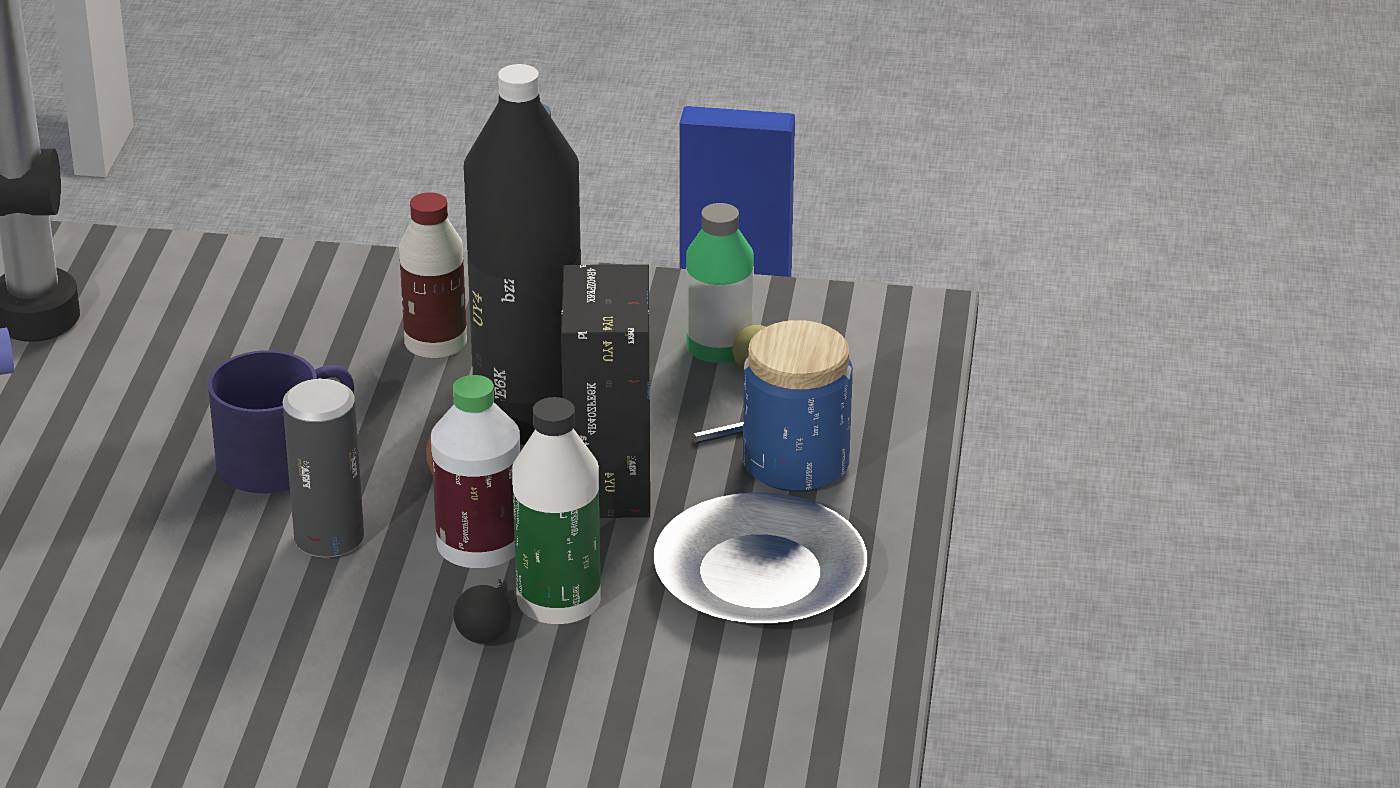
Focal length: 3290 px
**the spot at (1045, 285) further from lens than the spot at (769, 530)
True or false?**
True

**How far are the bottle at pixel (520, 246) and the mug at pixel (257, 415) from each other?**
24cm

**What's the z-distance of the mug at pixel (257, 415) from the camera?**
251cm

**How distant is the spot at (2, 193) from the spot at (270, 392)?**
28cm

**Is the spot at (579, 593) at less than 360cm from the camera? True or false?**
True

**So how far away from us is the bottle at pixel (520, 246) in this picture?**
250cm

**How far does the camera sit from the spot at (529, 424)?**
260cm

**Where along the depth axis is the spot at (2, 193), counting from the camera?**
265cm

